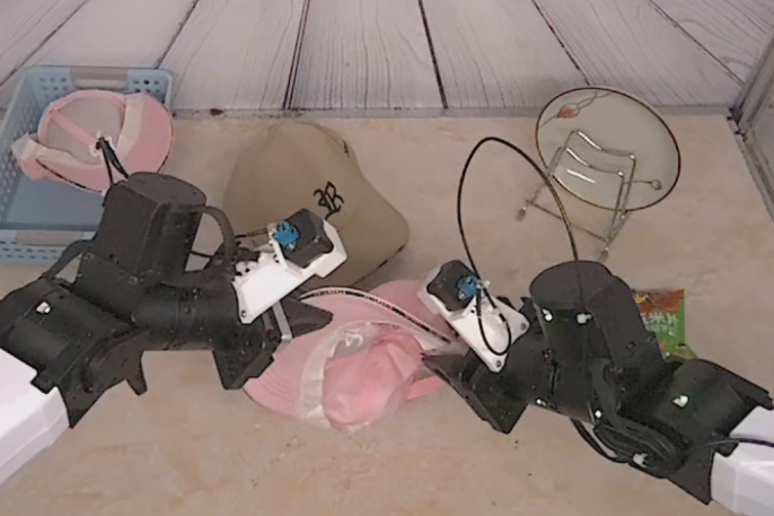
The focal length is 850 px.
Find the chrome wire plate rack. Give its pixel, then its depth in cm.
(590, 189), 109.2 cm
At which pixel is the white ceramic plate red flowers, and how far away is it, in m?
(607, 150), 1.013 m
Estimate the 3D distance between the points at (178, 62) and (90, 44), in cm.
12.2
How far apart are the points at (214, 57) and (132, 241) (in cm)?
67.0
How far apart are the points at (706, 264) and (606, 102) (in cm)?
25.2
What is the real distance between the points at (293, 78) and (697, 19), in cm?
55.6
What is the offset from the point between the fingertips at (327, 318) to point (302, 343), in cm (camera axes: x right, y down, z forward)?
-2.1, 1.9, -1.1
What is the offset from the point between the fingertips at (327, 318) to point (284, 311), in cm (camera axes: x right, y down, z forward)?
-3.5, -1.8, -7.0
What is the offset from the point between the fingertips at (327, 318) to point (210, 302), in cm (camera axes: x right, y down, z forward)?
-8.9, -2.7, -8.9
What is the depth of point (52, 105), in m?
1.165
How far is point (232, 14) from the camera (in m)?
1.135
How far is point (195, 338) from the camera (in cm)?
61.9
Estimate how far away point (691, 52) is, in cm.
119.7
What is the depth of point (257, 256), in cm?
60.8
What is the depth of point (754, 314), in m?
1.025
